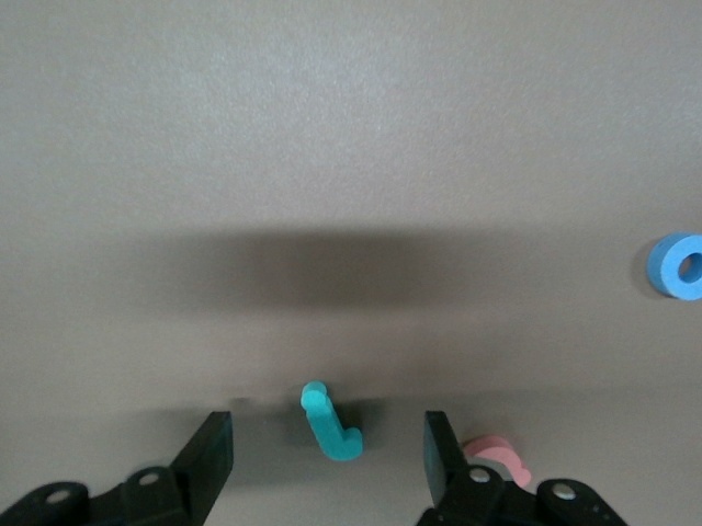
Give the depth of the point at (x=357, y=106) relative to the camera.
Roughly 144 millimetres.
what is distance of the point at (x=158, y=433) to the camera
Roughly 161 millimetres.
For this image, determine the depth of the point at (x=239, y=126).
Roughly 143 millimetres.
